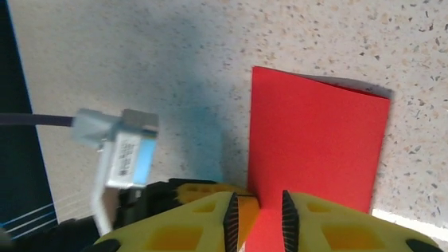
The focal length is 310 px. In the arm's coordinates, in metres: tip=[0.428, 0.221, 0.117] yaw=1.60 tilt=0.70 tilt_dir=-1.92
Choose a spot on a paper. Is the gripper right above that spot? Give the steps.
Paper: at (318, 135)
Going straight down, the gripper lands at: (377, 119)
Gap right in the image ~ -0.037 m
Gap up in the image ~ -0.018 m
Image right, in the arm's axes = (cos(yaw), sin(yaw)) = (cos(1.60), sin(1.60)) = (-0.029, 1.000)
Image up, in the arm's axes = (-sin(yaw), cos(yaw)) = (-1.000, -0.029)
Move = gap right * image right + gap up * image up = -0.037 * (-0.029, 1.000) + (-0.018) * (-1.000, -0.029) = (0.019, -0.036) m
Goal = tip + move = (0.428, 0.221) + (0.019, -0.036) = (0.447, 0.185) m
Distance to move = sqrt(0.019**2 + (-0.036)**2) = 0.041 m
Lined up (within 0.02 m)? 0.041 >= 0.02, so no
